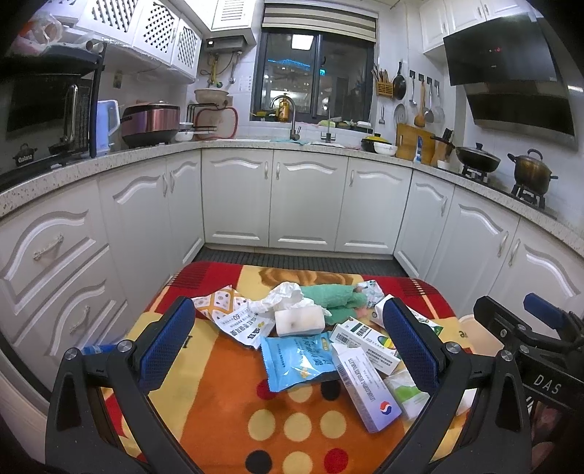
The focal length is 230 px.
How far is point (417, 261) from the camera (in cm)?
124.4
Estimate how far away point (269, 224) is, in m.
1.47
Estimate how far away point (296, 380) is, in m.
0.20
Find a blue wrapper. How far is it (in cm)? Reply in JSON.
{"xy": [292, 359], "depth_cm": 22.5}
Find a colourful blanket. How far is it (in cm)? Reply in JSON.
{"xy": [215, 402], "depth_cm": 20.1}
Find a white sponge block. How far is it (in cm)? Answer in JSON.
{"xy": [307, 319], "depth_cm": 24.4}
